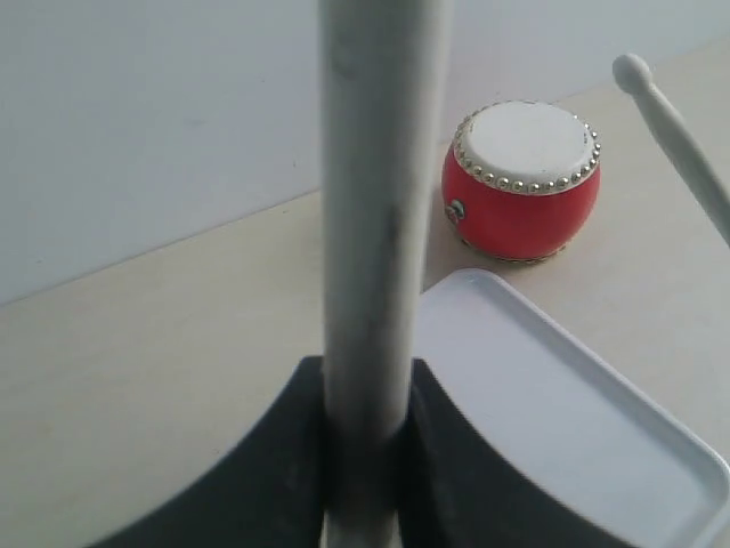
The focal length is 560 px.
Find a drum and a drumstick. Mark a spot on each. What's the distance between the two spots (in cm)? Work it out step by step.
Drum: pixel (520, 177), depth ≈ 48.9 cm
Drumstick: pixel (383, 46), depth ≈ 5.9 cm
Gap across the image ≈ 14.0 cm
Depth gap = 48.9 − 5.9 = 43.0 cm
Straight-line distance = √(gap across the image² + depth gap²) = √(14.0² + 43.0²) = 45.2 cm
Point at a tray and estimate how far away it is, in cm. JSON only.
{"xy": [561, 416], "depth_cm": 45.3}
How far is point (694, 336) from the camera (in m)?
0.489
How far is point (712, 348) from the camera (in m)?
0.480
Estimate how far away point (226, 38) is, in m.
0.494
